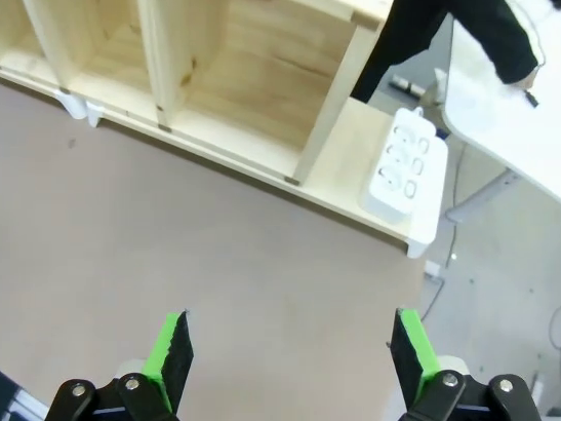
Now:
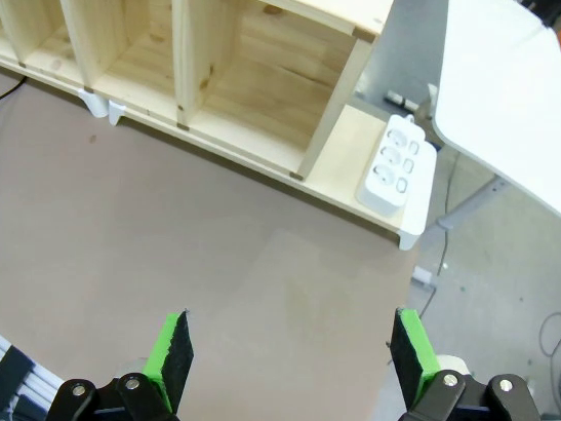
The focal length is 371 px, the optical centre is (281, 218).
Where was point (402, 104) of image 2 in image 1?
[408, 89]
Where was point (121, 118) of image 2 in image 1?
[101, 120]
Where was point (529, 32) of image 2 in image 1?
[540, 15]
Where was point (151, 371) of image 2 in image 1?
on the gripper
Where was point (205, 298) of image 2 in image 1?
[193, 318]
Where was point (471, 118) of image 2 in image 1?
[483, 108]
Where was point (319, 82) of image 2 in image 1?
[317, 73]
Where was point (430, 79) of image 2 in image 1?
[437, 64]
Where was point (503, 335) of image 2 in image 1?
[512, 328]
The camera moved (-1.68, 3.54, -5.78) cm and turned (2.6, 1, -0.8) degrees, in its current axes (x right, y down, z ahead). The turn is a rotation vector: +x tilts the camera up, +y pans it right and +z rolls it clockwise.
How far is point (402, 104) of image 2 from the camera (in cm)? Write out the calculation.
Same point in image 1: (408, 89)
Lens distortion: too large to triangulate
Estimated depth ≈ 204.7 cm
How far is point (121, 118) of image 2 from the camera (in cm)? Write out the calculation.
Same point in image 1: (101, 120)
Lens distortion: too large to triangulate
Estimated depth ≈ 59.8 cm
